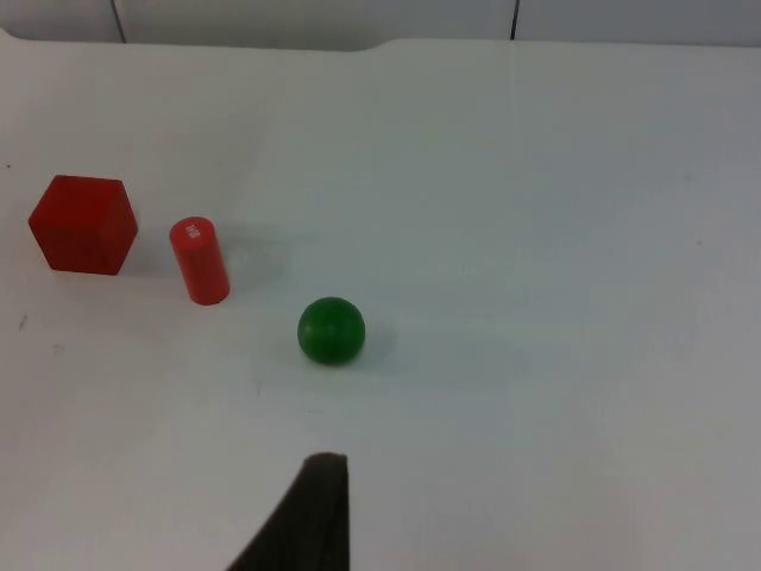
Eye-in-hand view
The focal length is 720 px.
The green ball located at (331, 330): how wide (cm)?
Roughly 4.3 cm.

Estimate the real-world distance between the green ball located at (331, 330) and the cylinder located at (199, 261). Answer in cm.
Roughly 10.0 cm.

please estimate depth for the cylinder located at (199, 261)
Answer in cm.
Roughly 47.1 cm.

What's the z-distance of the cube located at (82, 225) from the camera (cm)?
Roughly 48.9 cm.

